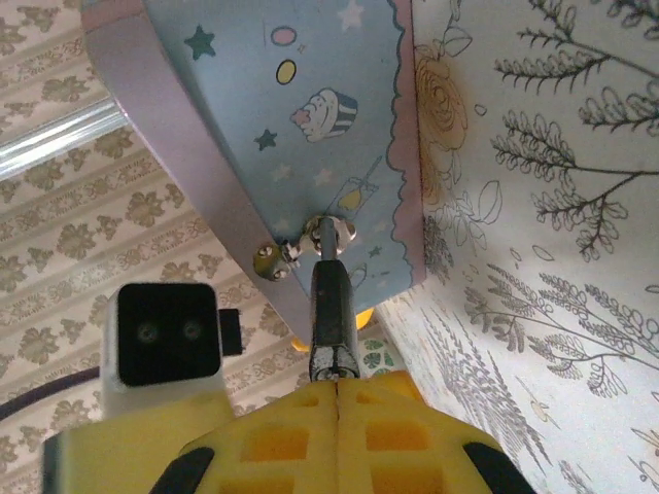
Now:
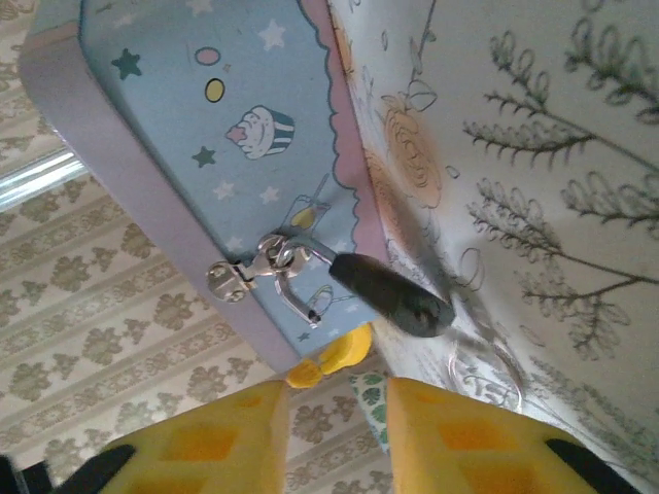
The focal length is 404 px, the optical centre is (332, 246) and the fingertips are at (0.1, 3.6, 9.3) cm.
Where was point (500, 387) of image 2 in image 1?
[508, 315]
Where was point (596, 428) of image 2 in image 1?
[594, 325]
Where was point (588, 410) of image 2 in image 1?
[588, 310]
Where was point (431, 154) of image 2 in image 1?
[460, 96]
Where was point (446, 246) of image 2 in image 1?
[466, 184]
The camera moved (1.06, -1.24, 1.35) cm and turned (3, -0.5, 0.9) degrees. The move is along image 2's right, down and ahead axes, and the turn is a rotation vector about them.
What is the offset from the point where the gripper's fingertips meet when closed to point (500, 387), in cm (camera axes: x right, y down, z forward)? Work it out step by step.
Same point in image 1: (508, 315)
Lens distortion: small
Corrected for the turn = (508, 315) rotated by (-3, 0.5, -0.9) degrees = (515, 334)
Disparity in y = 334 - 387 = -53 px
Pixels from centre = 334 - 246 = 88 px
Depth = (focal length * move down - pixels from centre * move ahead) / disparity = (404 * (-1.24) - 88 * 1.35) / (-53) = (-500.96 - 118.8) / (-53) = -619.76 / (-53) = 11.7 cm
Right of the camera = (x - centre x) * depth / focal length = (500 - 332) * 11.7 / 404 = 4.9 cm
Down from the camera = (y - centre y) * depth / focal length = (387 - 246) * 11.7 / 404 = 4.1 cm
Offset = (right, down, depth) - fingertips = (4.9, 4.1, 11.7) - (0.1, 3.6, 9.3) = (4.8, 0.5, 2.4) cm
Is that point where the fingertips would close? no
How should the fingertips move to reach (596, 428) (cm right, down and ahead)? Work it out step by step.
Same point in image 1: (594, 325)
Lens distortion: small
Corrected for the turn = (594, 325) rotated by (-3, 0.5, -0.9) degrees = (603, 343)
Disparity in y = 343 - 428 = -85 px
Pixels from centre = 343 - 246 = 97 px
Depth = (focal length * move down - pixels from centre * move ahead) / disparity = (404 * (-1.24) - 97 * 1.35) / (-85) = (-500.96 - 130.95) / (-85) = -631.91 / (-85) = 7.4 cm
Right of the camera = (x - centre x) * depth / focal length = (596 - 332) * 7.4 / 404 = 4.8 cm
Down from the camera = (y - centre y) * depth / focal length = (428 - 246) * 7.4 / 404 = 3.3 cm
Offset = (right, down, depth) - fingertips = (4.8, 3.3, 7.4) - (0.1, 3.6, 9.3) = (4.7, -0.3, -1.9) cm
Is that point where the fingertips would close? maybe
